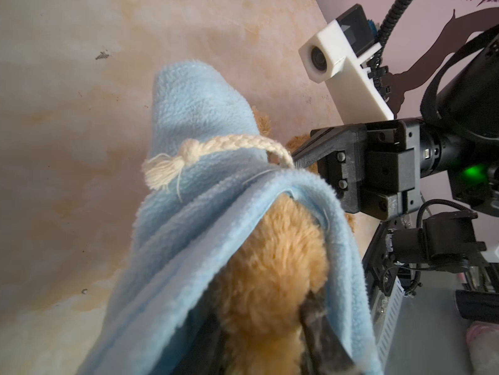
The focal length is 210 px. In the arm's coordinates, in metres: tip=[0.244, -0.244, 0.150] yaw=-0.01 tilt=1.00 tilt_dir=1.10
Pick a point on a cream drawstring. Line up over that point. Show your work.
Cream drawstring: at (164, 167)
Spot straight below the gripper: (179, 284)
Offset right in the image ≈ -0.049 m
Offset up in the image ≈ 0.047 m
Image right, in the arm's axes = (cos(yaw), sin(yaw)) = (cos(-0.01), sin(-0.01)) = (1.000, -0.010)
Image up, in the arm's axes = (-sin(yaw), cos(yaw)) = (0.010, 1.000)
Move = offset right * image right + offset up * image up = -0.049 * (1.000, -0.010) + 0.047 * (0.010, 1.000) = (-0.049, 0.047) m
Target = tip + move = (0.244, -0.244) + (-0.049, 0.047) = (0.195, -0.197) m
Distance to move = sqrt((-0.049)^2 + 0.047^2) = 0.068 m
Lined up before moving (within 0.02 m)? 0.068 >= 0.02, so no
